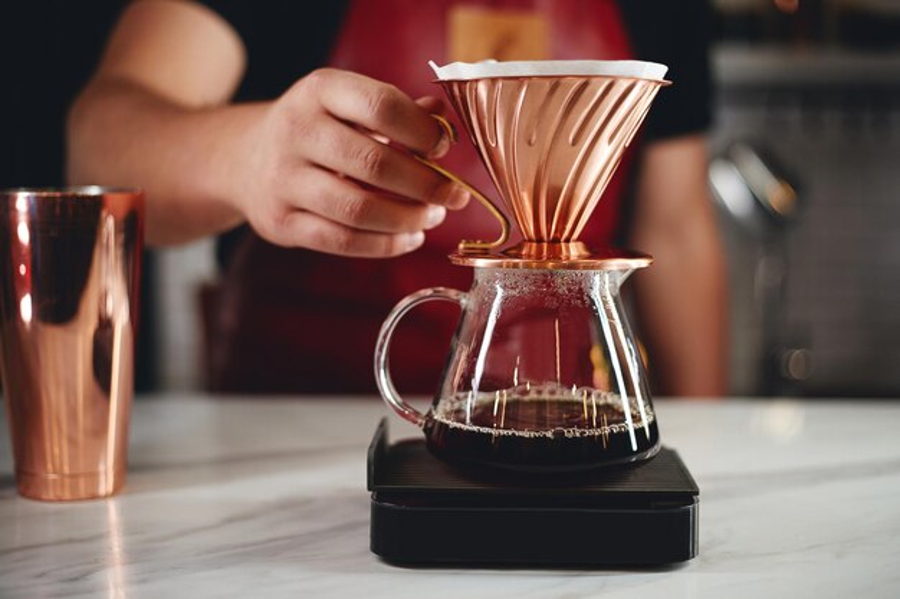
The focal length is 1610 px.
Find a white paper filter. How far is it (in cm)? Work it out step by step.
Location: (549, 69)
Edge pixels: (434, 69), (667, 69)
Apparent span = 667 - 434 = 233 px
Real span ~ 10.4 cm
Distance = focal length * real span / apparent span = 1610 * 10.4 / 233 = 71.9 cm
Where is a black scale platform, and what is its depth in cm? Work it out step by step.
Location: (526, 512)
Edge pixels: (374, 506), (696, 520)
Apparent span = sqrt((696 - 374)**2 + (520 - 506)**2) = 322 px
Real span ~ 14.9 cm
Distance = focal length * real span / apparent span = 1610 * 14.9 / 322 = 74.5 cm
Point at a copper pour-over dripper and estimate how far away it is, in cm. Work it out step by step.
Location: (548, 155)
Edge pixels: (519, 265), (571, 75)
Apparent span = sqrt((571 - 519)**2 + (265 - 75)**2) = 197 px
Real span ~ 9.1 cm
Distance = focal length * real span / apparent span = 1610 * 9.1 / 197 = 74.4 cm
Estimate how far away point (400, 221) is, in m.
0.854
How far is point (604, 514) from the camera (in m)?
0.743
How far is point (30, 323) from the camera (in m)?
0.833
